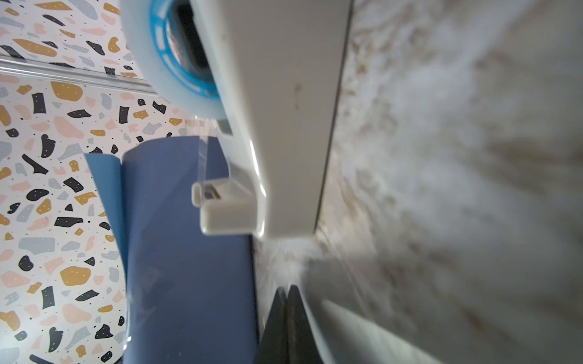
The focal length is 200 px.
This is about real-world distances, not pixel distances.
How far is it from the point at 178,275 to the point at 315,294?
8.6cm

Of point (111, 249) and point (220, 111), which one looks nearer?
point (220, 111)

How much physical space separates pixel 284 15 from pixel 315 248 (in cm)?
8.0

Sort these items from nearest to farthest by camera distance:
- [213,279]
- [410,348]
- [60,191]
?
[410,348] < [213,279] < [60,191]

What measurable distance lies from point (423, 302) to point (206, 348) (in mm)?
132

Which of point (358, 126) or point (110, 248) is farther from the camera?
point (110, 248)

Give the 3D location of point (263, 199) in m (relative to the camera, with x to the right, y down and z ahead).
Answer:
(-0.008, 0.006, 0.073)

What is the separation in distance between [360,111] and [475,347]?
0.199 ft

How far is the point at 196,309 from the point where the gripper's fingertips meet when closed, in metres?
0.069

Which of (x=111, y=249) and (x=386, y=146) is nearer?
(x=386, y=146)

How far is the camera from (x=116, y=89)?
643 millimetres

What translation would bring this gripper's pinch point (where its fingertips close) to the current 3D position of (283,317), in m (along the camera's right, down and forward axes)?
(0.000, -0.004, -0.021)

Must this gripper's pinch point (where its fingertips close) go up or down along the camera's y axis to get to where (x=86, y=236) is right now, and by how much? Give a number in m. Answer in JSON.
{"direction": "down", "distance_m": 0.105}

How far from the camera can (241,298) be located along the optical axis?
14.1cm

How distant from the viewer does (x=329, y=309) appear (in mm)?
82

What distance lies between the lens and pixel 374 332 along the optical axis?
0.064m

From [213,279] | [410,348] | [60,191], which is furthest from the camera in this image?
[60,191]

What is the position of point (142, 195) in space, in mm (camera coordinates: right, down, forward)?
(-91, 9, 128)

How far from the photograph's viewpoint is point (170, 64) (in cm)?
6.4

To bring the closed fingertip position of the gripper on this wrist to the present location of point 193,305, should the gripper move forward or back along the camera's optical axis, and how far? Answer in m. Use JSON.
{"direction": "forward", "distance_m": 0.032}

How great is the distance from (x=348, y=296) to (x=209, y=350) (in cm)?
10.7

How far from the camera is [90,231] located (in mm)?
608

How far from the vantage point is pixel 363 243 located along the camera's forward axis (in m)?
0.067

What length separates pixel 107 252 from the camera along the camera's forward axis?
2.048ft

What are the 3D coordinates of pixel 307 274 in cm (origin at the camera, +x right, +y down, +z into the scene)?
(0.9, 4.2, 9.5)

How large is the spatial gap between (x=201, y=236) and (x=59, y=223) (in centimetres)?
74.2

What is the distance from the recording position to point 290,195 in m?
0.076
